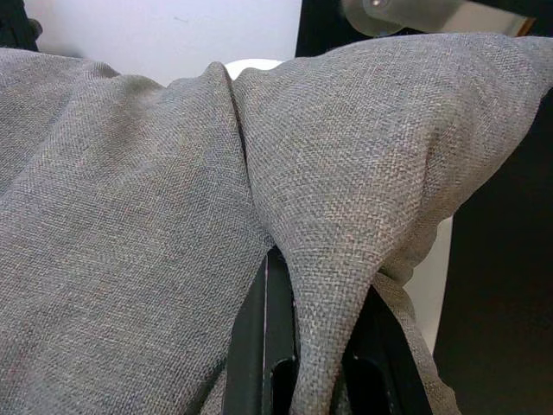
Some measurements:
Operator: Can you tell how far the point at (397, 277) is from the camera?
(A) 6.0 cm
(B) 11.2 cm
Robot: B
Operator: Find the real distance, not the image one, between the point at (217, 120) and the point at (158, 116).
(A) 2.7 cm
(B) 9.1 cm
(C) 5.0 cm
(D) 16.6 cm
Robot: A
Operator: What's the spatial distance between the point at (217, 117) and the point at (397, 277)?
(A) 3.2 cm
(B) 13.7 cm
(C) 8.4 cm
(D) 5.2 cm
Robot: C
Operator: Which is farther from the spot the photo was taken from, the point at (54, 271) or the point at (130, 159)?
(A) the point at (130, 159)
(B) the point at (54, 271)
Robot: A
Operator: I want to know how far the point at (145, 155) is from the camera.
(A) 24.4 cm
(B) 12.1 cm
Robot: B
